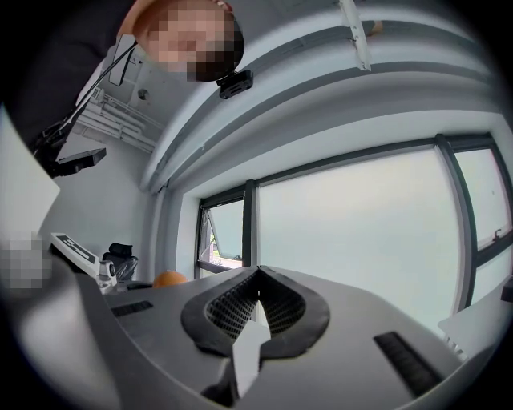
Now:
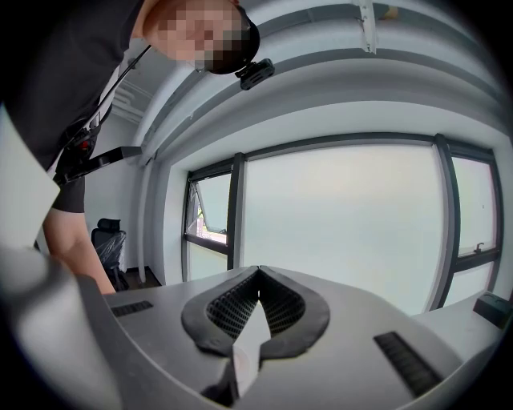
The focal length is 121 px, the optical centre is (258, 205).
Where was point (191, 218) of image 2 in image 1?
[204, 244]
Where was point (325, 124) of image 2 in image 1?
[331, 146]
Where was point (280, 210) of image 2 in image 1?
[296, 233]
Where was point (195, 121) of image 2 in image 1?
[207, 151]
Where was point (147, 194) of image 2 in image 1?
[159, 220]
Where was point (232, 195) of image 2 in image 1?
[246, 221]
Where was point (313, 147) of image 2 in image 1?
[321, 168]
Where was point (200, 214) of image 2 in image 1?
[213, 240]
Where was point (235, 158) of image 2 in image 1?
[246, 184]
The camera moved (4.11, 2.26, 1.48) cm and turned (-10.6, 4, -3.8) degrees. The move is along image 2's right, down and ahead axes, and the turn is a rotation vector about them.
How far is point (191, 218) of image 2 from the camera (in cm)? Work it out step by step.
Same point in image 1: (204, 244)
Lens distortion: small
With the camera's turn undone = (204, 244) rotated by (10.6, -4, 3.8) degrees = (194, 217)
Parallax in x = 194 - 191 = 3 px, too small to triangulate
Depth by eye ~ 152.4 cm
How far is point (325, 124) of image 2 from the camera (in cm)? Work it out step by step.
Same point in image 1: (331, 146)
Lens distortion: too large to triangulate
Depth by eye ~ 58.8 cm
